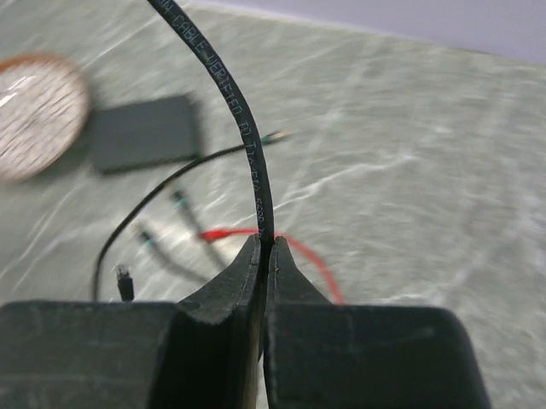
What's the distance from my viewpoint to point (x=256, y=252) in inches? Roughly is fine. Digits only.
5
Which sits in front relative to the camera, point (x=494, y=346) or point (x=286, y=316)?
point (x=286, y=316)
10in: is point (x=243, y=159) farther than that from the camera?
yes
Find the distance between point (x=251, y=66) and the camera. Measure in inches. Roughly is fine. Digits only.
21
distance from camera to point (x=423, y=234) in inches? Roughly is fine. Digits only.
18
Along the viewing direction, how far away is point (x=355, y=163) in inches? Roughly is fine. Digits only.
19
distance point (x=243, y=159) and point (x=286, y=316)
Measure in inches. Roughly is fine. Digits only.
18
